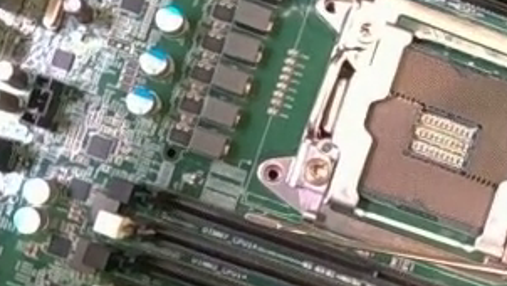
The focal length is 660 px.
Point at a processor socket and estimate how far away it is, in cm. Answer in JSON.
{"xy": [440, 138], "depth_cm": 21.3}
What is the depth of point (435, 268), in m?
0.214
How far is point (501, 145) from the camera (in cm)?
21.3
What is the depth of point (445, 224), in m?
0.212
